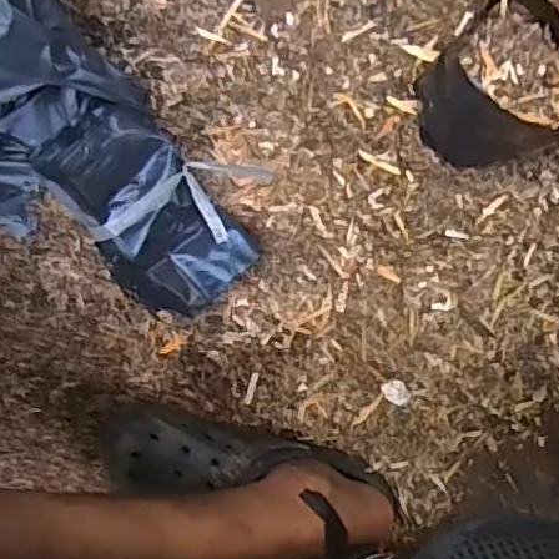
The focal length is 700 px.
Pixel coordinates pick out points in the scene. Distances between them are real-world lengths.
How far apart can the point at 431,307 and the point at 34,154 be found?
32.3cm

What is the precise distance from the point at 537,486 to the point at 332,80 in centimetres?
39.4

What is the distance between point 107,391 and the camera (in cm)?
61.2

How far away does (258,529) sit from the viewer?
488 millimetres

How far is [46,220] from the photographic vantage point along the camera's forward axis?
0.537 m

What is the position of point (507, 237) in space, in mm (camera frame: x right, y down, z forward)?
(179, -31, 558)

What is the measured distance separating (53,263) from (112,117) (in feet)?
0.408

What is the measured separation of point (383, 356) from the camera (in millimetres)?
575

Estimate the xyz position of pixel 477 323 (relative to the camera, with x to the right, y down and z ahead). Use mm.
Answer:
(162, 38, 573)

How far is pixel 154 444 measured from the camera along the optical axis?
574 mm

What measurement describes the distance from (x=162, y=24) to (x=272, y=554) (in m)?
0.430

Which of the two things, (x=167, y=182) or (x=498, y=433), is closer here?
(x=167, y=182)

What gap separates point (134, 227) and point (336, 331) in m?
0.176

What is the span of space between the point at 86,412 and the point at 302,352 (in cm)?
20.6

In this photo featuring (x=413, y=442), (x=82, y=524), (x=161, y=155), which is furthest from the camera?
(x=413, y=442)

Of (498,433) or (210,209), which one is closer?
(210,209)

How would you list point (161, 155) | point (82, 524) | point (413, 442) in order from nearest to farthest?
point (82, 524) → point (161, 155) → point (413, 442)

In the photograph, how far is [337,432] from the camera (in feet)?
1.955

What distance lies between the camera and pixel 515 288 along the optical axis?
587 mm

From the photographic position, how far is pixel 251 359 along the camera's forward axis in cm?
59.4

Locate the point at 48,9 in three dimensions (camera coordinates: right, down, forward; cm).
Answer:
(-14.8, -17.0, 47.3)

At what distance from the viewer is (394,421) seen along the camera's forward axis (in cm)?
58.8

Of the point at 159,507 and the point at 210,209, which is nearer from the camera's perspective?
the point at 159,507
